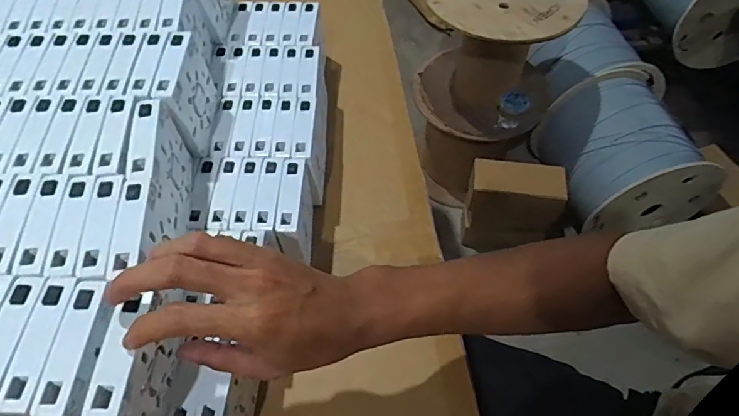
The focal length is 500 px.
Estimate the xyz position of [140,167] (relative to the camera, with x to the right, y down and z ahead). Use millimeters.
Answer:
(-178, -32, 389)

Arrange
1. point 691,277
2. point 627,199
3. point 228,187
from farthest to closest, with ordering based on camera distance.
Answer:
point 627,199
point 228,187
point 691,277

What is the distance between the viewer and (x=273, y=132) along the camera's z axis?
0.52 meters

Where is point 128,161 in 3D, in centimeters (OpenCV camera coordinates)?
(-18.9, -3.6, 39.1)

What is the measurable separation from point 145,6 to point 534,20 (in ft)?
2.50

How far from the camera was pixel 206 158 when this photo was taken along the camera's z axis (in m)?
0.50

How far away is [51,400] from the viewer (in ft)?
0.95

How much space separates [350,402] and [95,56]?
392mm

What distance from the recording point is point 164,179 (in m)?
0.41

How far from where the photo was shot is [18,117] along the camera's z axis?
0.42 metres

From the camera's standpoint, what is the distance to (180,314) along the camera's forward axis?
0.923 ft

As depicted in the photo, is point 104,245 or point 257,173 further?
point 257,173

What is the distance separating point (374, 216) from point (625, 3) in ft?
5.62

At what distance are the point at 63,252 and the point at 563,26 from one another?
0.95 m

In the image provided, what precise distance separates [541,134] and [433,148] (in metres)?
0.34

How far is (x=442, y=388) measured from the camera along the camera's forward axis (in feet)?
1.48

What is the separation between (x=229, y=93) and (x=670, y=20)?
1.76 m

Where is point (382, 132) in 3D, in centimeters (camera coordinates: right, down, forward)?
(1.6, -9.4, 61.6)

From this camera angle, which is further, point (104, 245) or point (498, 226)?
point (498, 226)

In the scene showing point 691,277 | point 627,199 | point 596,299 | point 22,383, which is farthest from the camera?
point 627,199

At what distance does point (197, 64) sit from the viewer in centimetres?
49.2

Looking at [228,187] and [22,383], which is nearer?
[22,383]

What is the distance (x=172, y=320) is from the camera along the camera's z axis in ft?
0.93
